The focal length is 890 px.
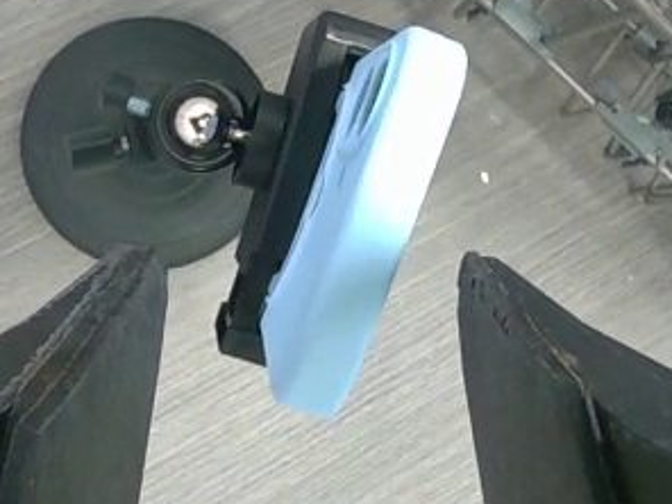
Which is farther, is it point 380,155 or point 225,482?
point 225,482

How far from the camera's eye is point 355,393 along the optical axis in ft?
1.420

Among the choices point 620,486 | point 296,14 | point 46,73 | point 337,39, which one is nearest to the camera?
point 620,486

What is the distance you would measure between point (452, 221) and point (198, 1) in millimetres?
161

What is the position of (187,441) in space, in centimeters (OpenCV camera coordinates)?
(-6.7, 8.5, 41.3)

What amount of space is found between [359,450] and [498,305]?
0.330 metres

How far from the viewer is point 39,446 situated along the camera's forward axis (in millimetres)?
83

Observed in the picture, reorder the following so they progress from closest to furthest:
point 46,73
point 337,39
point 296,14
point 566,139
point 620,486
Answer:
point 620,486 < point 337,39 < point 46,73 < point 296,14 < point 566,139

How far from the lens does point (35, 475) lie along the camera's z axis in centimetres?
8.2

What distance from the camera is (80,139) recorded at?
25.1 cm

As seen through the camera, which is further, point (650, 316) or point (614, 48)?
point (650, 316)

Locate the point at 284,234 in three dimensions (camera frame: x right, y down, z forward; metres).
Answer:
(-0.013, -0.005, 0.225)

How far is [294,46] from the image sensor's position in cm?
41.3

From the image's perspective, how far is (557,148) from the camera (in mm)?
452

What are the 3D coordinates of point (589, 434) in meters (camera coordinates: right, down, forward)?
(0.022, 0.016, 0.081)

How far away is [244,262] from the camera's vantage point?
23.8cm

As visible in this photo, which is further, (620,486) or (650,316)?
(650,316)

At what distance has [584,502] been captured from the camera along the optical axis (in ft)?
0.272

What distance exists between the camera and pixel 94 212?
1.259 ft

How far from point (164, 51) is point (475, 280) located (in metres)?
0.287

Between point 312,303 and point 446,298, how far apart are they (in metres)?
0.292

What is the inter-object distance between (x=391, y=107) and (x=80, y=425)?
80 millimetres

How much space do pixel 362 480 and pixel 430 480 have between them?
3.4 centimetres
